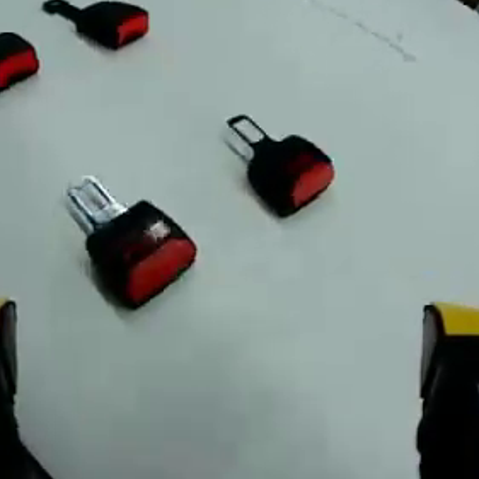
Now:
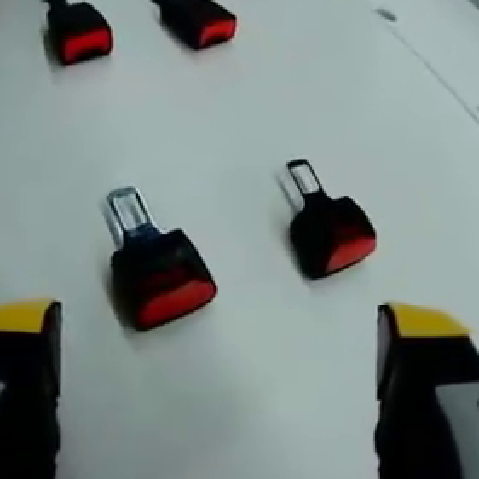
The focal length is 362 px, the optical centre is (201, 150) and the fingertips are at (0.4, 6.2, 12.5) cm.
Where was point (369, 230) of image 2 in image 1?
[324, 160]
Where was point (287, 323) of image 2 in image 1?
[268, 264]
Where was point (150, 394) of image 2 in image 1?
[155, 363]
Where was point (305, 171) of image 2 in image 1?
[247, 124]
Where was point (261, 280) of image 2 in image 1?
[234, 229]
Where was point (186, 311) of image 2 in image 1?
[173, 276]
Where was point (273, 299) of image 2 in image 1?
[250, 245]
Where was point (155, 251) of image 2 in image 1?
[125, 227]
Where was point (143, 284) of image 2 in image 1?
[122, 260]
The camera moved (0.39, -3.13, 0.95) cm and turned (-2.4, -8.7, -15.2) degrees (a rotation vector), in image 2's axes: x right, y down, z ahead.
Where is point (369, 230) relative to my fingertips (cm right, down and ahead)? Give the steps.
Match in image 1: (324, 160)
Lens distortion: too large to triangulate
Depth by eye: about 22.1 cm
Right of the camera: about 11.3 cm
Down from the camera: about 5.4 cm
Offset = (right, down, depth) - fingertips = (11.3, 5.4, 22.1) - (0.4, 6.2, 12.5) = (10.9, -0.8, 9.6) cm
Would closing now pinch that exact spot? no
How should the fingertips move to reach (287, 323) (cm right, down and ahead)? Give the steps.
Match in image 1: (268, 264)
Lens distortion: too large to triangulate
Depth by eye: about 20.1 cm
Right of the camera: about 5.3 cm
Down from the camera: about 10.7 cm
Offset = (right, down, depth) - fingertips = (5.3, 10.7, 20.1) - (0.4, 6.2, 12.5) = (4.9, 4.5, 7.6) cm
Would closing now pinch that exact spot? no
